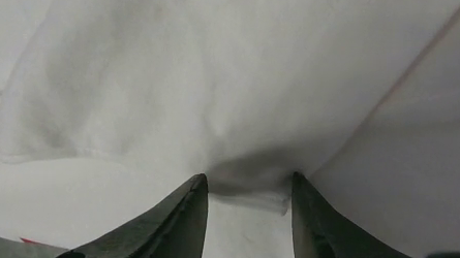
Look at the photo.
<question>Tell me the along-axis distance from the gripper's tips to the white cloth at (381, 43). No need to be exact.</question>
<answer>1 centimetre.</answer>
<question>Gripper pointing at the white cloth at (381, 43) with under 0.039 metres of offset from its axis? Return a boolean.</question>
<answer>False</answer>
